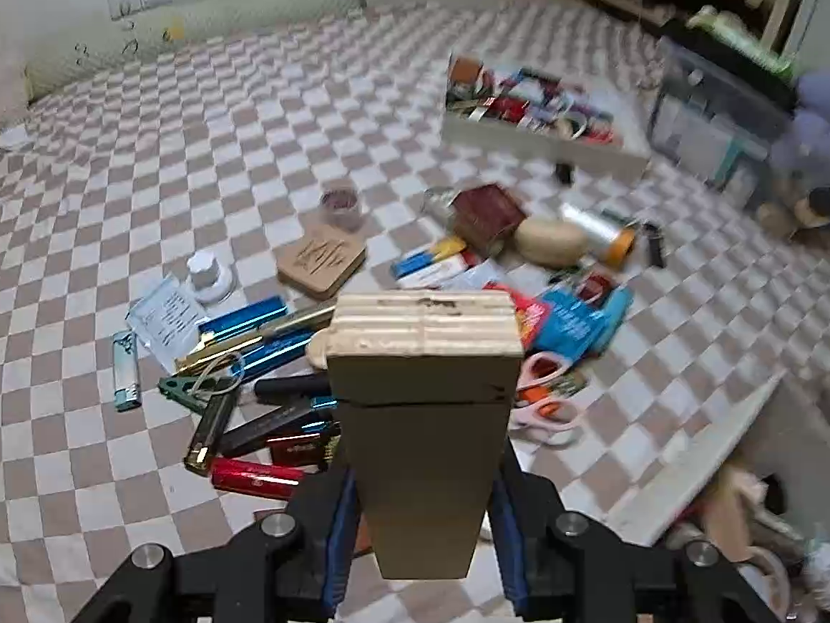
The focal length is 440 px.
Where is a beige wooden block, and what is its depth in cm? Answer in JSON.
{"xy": [422, 367], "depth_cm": 7.4}
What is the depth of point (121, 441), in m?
0.28
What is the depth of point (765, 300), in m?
0.45
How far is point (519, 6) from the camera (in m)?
1.08
